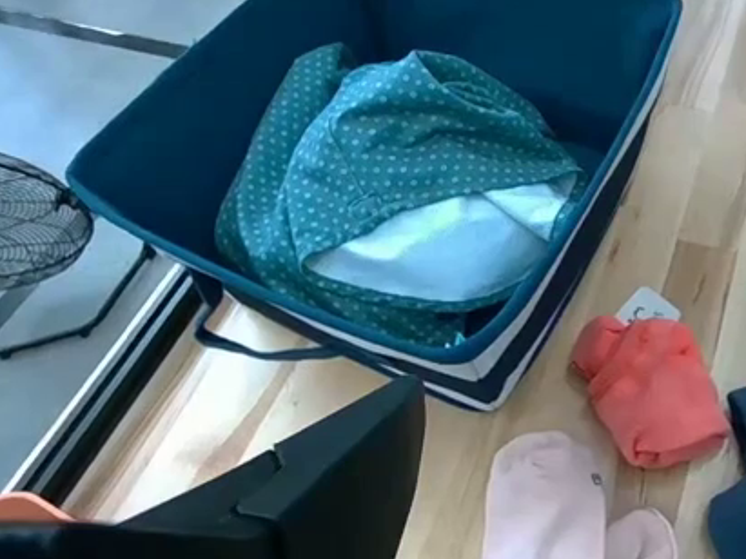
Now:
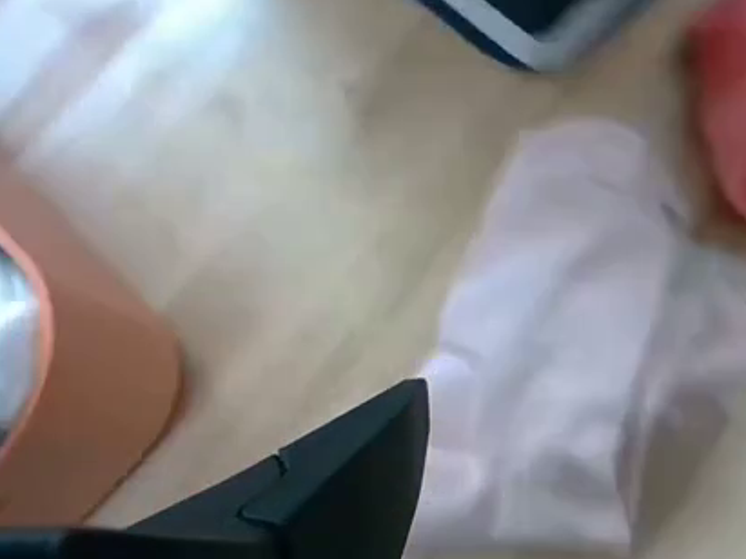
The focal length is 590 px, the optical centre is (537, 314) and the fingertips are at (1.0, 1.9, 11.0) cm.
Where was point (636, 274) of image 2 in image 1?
[586, 528]
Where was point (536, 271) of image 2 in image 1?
[528, 543]
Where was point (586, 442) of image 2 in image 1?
out of view
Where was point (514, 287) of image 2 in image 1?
[518, 556]
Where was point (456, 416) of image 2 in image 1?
out of view
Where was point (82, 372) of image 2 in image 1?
out of view
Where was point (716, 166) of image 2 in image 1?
[614, 439]
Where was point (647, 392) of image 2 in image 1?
out of view
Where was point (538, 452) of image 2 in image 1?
out of view
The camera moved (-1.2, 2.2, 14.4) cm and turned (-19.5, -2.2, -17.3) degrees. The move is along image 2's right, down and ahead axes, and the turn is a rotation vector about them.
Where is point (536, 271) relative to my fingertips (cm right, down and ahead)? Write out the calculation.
Match in image 1: (528, 543)
Lens distortion: small
Corrected for the turn = (528, 543) rotated by (19.5, 2.2, 17.3) degrees = (516, 326)
Shift in y = 326 - 271 = 55 px
Pixels from centre = 326 - 314 = 12 px
Depth = (focal length * move down - pixels from centre * move ahead) / shift = (590 * 2.2 - 12 * 14.4) / 55 = (1298 - 172.8) / 55 = 1125.2 / 55 = 20.5 cm
Right of the camera = (x - centre x) * depth / focal length = (536 - 537) * 20.5 / 590 = 0.0 cm
Down from the camera = (y - centre y) * depth / focal length = (271 - 314) * 20.5 / 590 = -1.5 cm
Offset = (right, down, depth) - fingertips = (0.0, -1.5, 20.5) - (1.0, 1.9, 11.0) = (-1.0, -3.4, 9.5) cm
Is that point where the fingertips would close? no
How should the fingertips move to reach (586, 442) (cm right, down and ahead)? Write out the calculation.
Match in image 1: out of view, so can't triangulate
Estimated depth: about 17.9 cm
Right of the camera = (x - centre x) * depth / focal length = (586 - 537) * 17.9 / 590 = 1.5 cm
Down from the camera = (y - centre y) * depth / focal length = (442 - 314) * 17.9 / 590 = 3.9 cm
Offset = (right, down, depth) - fingertips = (1.5, 3.9, 17.9) - (1.0, 1.9, 11.0) = (0.5, 2.0, 6.9) cm
Is that point where the fingertips would close? no
